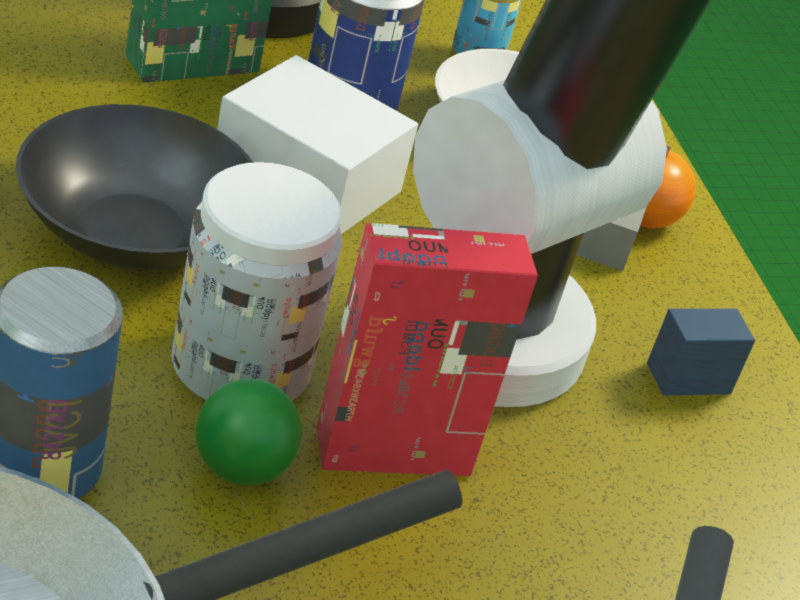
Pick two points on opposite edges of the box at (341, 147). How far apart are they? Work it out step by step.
Real size ≈ 12.8 cm
Endpoints: (255, 78), (397, 192)
Size in pixels = √((397 − 255)² + (192 − 78)²) = 182 px
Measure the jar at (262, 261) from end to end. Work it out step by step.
Real size ≈ 12.5 cm
Endpoints: (243, 378), (278, 164)
Size in pixels = √((278 − 243)² + (378 − 164)²) = 217 px
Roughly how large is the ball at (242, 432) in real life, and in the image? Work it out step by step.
Real size ≈ 5.9 cm
Endpoints: (195, 432), (301, 432)
Size in pixels = 301 − 195 = 106 px
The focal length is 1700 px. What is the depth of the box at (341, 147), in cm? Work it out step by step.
Distance = focal length × real size / size in pixels = 1700 × 12.8 / 182 = 119.6 cm
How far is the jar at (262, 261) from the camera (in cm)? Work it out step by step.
Distance = focal length × real size / size in pixels = 1700 × 12.5 / 217 = 97.9 cm
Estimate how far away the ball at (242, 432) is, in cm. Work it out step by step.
Distance = focal length × real size / size in pixels = 1700 × 5.9 / 106 = 94.6 cm
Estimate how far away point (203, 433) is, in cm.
93.9
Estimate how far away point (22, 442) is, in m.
0.888
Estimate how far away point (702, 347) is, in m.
1.080
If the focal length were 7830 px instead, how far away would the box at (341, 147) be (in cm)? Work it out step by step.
Distance = focal length × real size / size in pixels = 7830 × 12.8 / 182 = 550.7 cm
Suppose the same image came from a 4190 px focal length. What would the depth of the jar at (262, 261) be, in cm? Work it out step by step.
Distance = focal length × real size / size in pixels = 4190 × 12.5 / 217 = 241.4 cm
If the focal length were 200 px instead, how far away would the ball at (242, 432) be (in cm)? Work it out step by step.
Distance = focal length × real size / size in pixels = 200 × 5.9 / 106 = 11.1 cm
